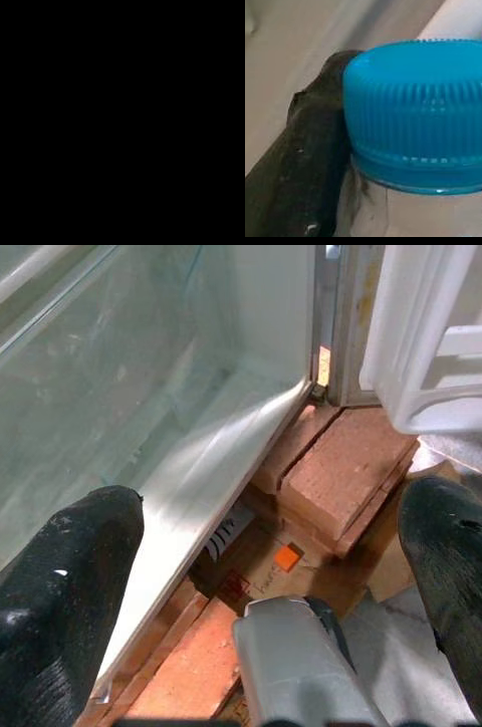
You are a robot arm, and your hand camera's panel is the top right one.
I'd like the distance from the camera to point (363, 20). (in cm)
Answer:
19.4 cm
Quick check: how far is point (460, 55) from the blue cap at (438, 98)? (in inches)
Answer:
0.5 in
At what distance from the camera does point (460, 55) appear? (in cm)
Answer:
7.2 cm
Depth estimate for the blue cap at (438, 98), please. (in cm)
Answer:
6.2 cm
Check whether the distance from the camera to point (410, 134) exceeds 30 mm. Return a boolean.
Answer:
true
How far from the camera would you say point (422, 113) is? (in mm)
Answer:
62 mm
